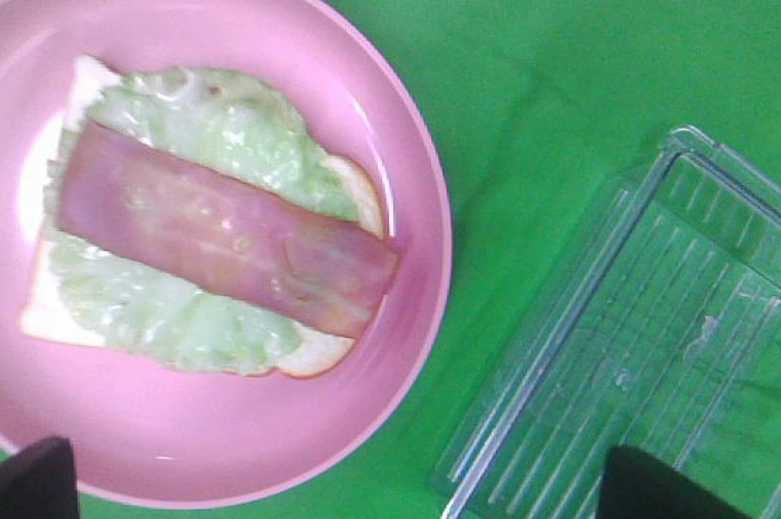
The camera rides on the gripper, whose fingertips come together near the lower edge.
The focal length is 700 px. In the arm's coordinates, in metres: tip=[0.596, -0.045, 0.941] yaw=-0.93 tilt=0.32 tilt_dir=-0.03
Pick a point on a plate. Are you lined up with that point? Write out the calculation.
Plate: at (165, 438)
Spot straight below the gripper: (253, 344)
Offset right in the image ~ -0.034 m
Offset up in the image ~ -0.042 m
Image right, in the arm's axes = (cos(yaw), sin(yaw)) = (cos(-0.93), sin(-0.93)) = (0.598, -0.802)
Image up, in the arm's axes = (-sin(yaw), cos(yaw)) = (0.802, 0.598)
Move = offset right * image right + offset up * image up = -0.034 * (0.598, -0.802) + (-0.042) * (0.802, 0.598) = (-0.054, 0.002) m
Goal = tip + move = (0.596, -0.045) + (-0.054, 0.002) = (0.542, -0.043) m
Distance to move = sqrt((-0.054)**2 + 0.002**2) = 0.054 m
Lined up (within 0.02 m)? 0.054 >= 0.02, so no
